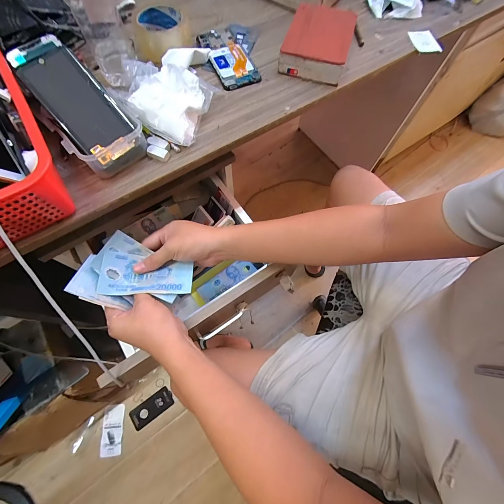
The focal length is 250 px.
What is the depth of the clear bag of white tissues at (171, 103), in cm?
40.0
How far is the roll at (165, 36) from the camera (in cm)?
47.4
